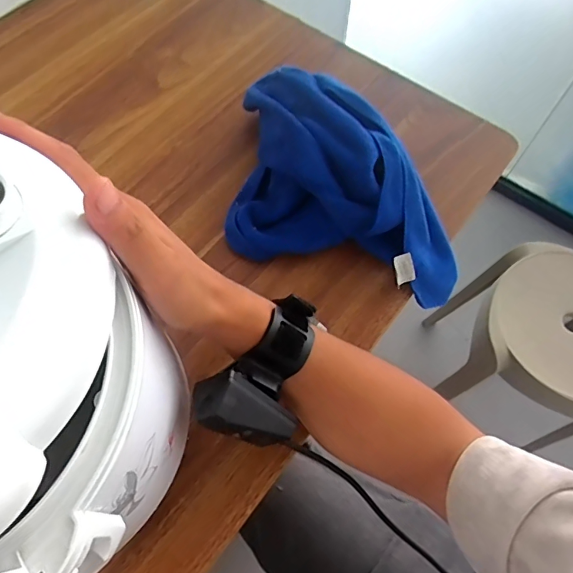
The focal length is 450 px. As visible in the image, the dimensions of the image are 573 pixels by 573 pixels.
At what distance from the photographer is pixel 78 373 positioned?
7.14 inches

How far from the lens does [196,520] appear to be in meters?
0.332

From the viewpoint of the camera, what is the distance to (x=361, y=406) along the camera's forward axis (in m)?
0.317

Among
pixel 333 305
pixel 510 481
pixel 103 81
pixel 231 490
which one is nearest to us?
pixel 510 481

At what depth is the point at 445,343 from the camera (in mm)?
1159

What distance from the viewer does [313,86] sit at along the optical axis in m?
0.393

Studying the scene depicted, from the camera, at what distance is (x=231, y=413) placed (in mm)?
270

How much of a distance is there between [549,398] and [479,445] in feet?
1.439

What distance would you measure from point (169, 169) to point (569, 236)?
1.232 m

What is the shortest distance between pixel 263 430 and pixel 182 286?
0.111 metres

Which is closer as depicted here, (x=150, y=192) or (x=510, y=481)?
(x=510, y=481)

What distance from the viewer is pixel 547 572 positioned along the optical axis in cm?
25.8

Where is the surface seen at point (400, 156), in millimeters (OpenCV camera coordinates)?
(97, -111, 386)

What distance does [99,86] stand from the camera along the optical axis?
0.525 meters

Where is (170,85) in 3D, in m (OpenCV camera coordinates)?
(-0.136, -0.235, 0.527)

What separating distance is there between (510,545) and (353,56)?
1.743 ft

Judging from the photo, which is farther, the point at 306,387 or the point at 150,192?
the point at 150,192

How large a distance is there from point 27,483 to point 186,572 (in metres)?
0.210

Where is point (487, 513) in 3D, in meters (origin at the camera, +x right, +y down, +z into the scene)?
(0.130, 0.147, 0.291)

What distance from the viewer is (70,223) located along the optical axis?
199 mm

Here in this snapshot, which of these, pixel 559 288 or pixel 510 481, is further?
pixel 559 288

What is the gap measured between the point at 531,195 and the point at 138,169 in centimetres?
116.9

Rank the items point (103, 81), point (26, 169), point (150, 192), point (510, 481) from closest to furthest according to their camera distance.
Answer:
point (26, 169) < point (510, 481) < point (150, 192) < point (103, 81)
